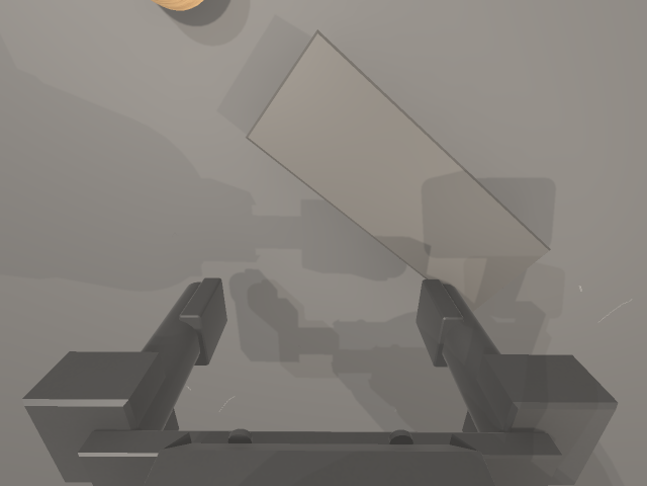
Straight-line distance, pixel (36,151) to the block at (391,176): 0.151 m.
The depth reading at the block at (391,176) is 0.114 m.
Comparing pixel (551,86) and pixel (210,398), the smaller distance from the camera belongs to pixel (551,86).
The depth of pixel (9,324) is 0.180 m.
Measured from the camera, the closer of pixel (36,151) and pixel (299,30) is pixel (299,30).
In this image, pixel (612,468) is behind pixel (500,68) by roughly 0.096 m.
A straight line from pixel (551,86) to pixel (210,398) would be 0.235 m long.
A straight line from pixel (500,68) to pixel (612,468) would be 0.271 m long.
